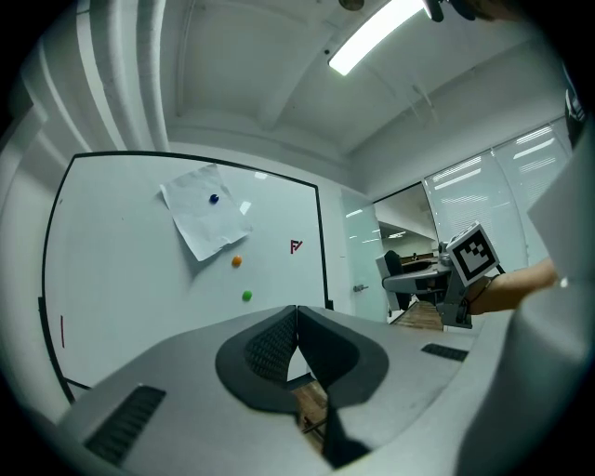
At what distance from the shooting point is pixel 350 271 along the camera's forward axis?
1.719m

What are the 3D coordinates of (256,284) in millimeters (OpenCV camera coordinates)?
(-142, 159, 458)

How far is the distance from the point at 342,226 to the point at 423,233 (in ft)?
5.346

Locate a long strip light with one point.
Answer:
(377, 36)

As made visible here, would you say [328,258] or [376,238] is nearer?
[328,258]

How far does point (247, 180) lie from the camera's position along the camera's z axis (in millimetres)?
521

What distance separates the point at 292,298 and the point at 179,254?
41.7cm

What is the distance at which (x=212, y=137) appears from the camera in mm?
1329

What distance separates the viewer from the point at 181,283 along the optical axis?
33.9 centimetres

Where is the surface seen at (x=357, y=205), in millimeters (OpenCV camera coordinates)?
(975, -523, 2157)

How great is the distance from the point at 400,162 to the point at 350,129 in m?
1.035

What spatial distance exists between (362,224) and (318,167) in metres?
1.149

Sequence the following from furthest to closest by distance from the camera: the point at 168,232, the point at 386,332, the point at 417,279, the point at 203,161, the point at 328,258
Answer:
the point at 328,258 > the point at 203,161 > the point at 168,232 > the point at 417,279 > the point at 386,332

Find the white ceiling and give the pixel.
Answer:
(260, 66)

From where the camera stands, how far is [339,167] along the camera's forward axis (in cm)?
244.0

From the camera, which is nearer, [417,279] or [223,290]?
[417,279]

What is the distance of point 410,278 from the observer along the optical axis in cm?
19.0

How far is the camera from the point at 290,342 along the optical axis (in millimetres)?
90

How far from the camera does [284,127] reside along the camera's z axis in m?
1.925
